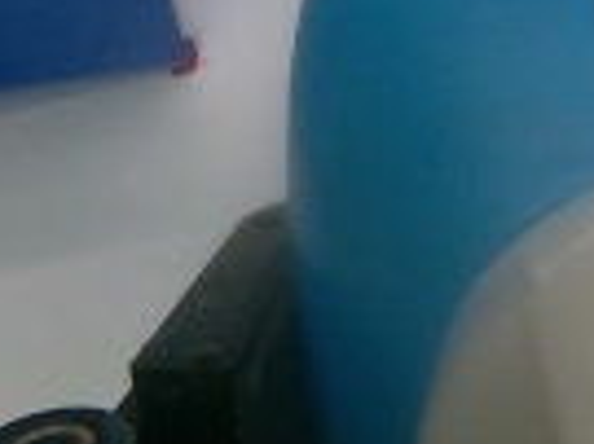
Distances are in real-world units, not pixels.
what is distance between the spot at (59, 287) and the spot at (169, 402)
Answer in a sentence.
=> It comes to 8.8 inches.
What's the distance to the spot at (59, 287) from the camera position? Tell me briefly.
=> 11.7 inches, roughly.
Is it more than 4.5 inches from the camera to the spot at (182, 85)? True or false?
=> true
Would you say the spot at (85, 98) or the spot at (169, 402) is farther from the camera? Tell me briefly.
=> The spot at (85, 98), by depth.
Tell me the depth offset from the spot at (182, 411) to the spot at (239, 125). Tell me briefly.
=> Roughly 7.8 inches farther from the camera.
